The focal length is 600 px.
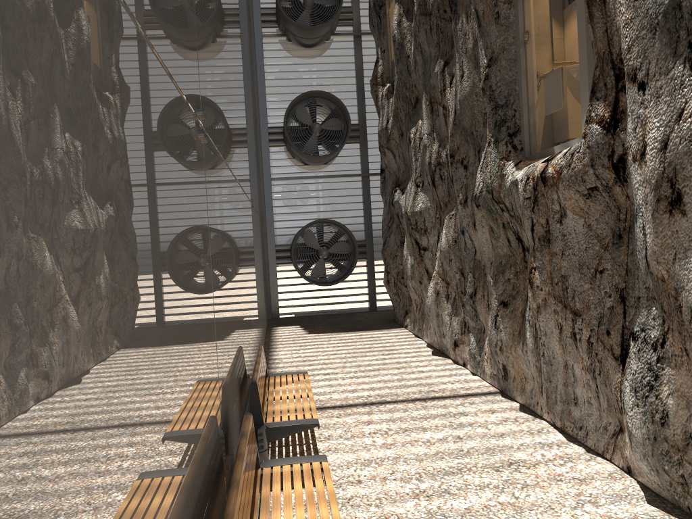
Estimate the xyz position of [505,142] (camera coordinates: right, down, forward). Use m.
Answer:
(1.68, -1.23, 6.33)

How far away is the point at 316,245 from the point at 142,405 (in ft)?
43.4

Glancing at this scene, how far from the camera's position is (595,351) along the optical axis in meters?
4.80

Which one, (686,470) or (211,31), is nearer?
(686,470)

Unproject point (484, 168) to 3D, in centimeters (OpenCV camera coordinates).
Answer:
(154, -101, 667)

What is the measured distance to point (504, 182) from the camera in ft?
20.4

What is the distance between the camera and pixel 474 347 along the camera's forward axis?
795cm

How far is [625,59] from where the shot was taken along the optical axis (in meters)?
4.04

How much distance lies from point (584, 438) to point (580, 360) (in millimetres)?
689

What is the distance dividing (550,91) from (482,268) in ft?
8.11

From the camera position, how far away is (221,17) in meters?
5.19

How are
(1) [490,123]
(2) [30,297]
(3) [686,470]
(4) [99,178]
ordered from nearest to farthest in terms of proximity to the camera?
1. (2) [30,297]
2. (4) [99,178]
3. (3) [686,470]
4. (1) [490,123]

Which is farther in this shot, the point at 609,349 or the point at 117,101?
the point at 609,349

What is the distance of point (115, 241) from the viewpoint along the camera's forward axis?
4.58 ft

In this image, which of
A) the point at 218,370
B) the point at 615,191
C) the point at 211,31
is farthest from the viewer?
the point at 615,191

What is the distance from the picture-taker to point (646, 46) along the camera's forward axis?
12.5 feet

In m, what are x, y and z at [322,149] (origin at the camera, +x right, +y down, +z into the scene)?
(-0.58, -2.68, 14.54)

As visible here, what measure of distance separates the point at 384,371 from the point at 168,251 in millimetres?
6721

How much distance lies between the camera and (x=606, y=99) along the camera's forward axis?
4.48 meters

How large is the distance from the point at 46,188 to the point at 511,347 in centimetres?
606

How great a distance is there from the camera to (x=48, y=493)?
93cm

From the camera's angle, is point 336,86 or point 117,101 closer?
point 117,101

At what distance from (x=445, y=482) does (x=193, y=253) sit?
9.54 feet
